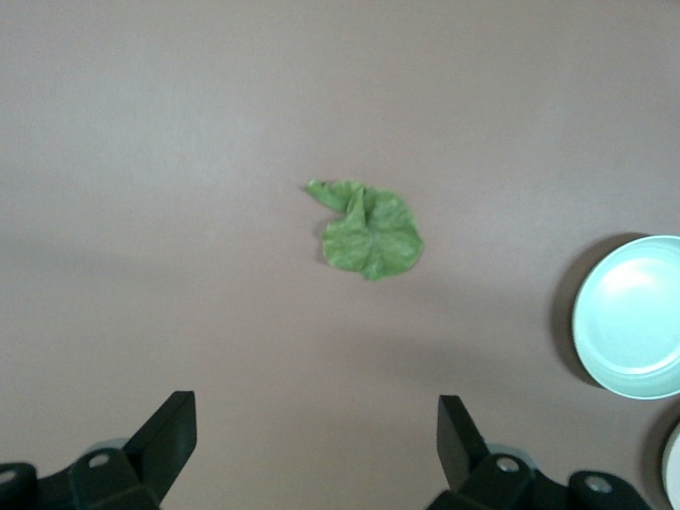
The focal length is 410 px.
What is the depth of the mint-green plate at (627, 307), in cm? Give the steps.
Actual size ≈ 18.4 cm
Edge pixels: (626, 244), (626, 395)
Size in pixels = 395 − 244 = 151 px
Distance = focal length × actual size / size in pixels = 410 × 18.4 / 151 = 50.0 cm
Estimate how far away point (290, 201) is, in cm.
46.6
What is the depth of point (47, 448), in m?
0.489
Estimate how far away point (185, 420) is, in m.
0.143
